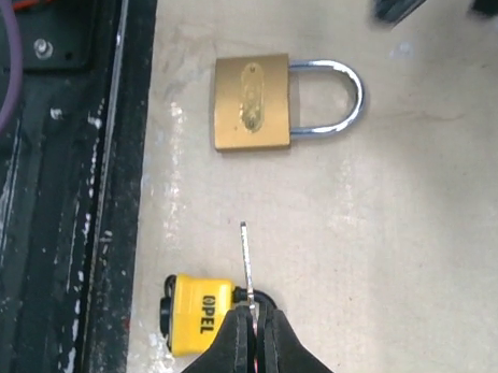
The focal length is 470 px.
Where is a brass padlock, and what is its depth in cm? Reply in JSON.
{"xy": [251, 119], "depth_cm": 30.8}
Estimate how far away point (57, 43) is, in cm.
34.6
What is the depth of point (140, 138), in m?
0.333
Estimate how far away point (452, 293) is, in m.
0.285
